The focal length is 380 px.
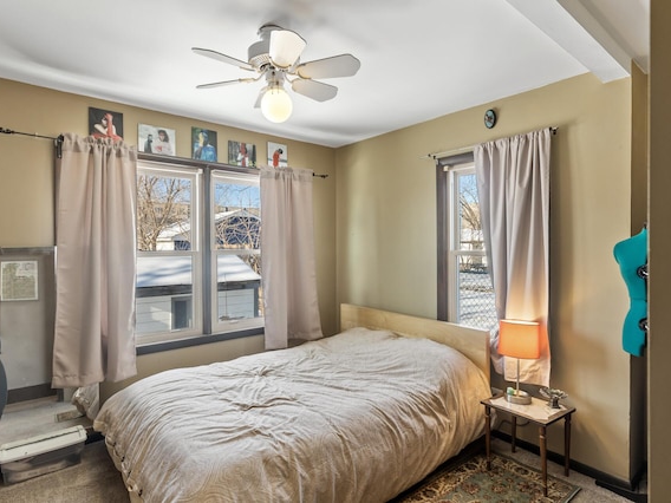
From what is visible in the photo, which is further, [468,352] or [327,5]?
[468,352]

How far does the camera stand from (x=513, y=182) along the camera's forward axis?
108 inches

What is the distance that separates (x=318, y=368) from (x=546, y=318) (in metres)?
1.65

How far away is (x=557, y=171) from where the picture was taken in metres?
2.66

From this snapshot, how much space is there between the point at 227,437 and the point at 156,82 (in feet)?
7.69

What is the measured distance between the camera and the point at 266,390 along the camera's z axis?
240 cm

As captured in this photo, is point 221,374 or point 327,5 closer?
point 327,5

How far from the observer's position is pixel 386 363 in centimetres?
285

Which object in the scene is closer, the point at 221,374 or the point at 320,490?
the point at 320,490

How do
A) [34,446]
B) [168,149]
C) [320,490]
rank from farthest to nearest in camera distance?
[168,149]
[34,446]
[320,490]

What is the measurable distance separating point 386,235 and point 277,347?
5.12ft

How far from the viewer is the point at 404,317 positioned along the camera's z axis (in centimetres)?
353

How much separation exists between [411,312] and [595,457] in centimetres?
168

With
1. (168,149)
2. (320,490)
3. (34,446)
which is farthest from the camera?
(168,149)

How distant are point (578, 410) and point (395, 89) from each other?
8.44ft

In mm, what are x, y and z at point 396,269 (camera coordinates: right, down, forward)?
(607, 183, 3781)

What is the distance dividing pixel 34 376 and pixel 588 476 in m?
3.82

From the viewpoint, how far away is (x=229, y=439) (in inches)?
70.0

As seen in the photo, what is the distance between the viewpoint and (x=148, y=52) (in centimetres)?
223

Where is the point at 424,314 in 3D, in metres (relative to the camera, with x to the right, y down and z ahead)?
(0.83, 0.59, 3.52)

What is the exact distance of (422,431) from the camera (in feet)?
7.28

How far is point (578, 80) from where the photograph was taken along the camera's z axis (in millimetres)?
2545

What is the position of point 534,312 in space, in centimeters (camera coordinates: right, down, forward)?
(139, 43, 266)
